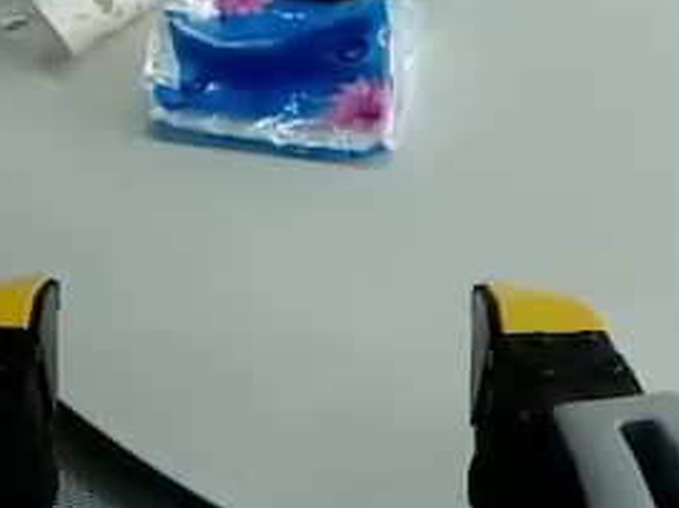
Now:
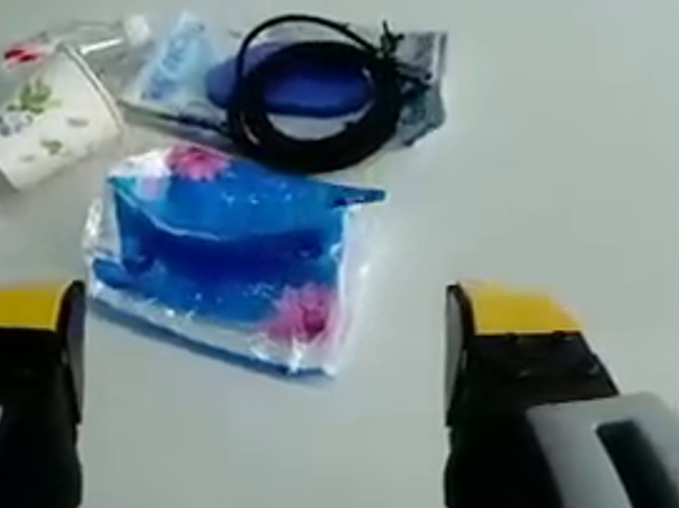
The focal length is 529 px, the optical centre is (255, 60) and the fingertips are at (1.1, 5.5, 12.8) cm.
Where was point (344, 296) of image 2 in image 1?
[394, 82]
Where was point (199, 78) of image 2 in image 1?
out of view
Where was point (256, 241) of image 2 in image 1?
[308, 38]
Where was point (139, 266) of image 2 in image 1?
[195, 90]
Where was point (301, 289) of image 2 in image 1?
[353, 83]
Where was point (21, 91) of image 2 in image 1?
out of view
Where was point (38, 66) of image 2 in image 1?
out of view
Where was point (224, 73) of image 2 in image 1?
out of view
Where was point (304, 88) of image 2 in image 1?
out of view
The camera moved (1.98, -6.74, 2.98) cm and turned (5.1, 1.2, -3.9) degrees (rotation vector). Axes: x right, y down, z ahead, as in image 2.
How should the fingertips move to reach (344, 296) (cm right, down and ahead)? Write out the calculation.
In image 1: (394, 82)
Lens distortion: too large to triangulate
Depth ≈ 21.8 cm
Right of the camera ≈ 4.0 cm
Down from the camera ≈ 10.6 cm
From the fingertips = (right, down, depth) - fingertips = (4.0, 10.6, 21.8) - (1.1, 5.5, 12.8) = (2.9, 5.1, 9.0) cm
If I closed now, would that point be between the fingertips? no
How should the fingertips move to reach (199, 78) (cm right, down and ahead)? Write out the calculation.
In image 1: out of view, so can't triangulate
Depth ≈ 38.2 cm
Right of the camera = (x - centre x) * depth / focal length = (199 - 255) * 38.2 / 529 = -4.0 cm
Down from the camera = (y - centre y) * depth / focal length = (78 - 60) * 38.2 / 529 = 1.3 cm
From the fingertips = (right, down, depth) - fingertips = (-4.0, 1.3, 38.2) - (1.1, 5.5, 12.8) = (-5.1, -4.2, 25.4) cm
If I closed now, would that point be between the fingertips? no
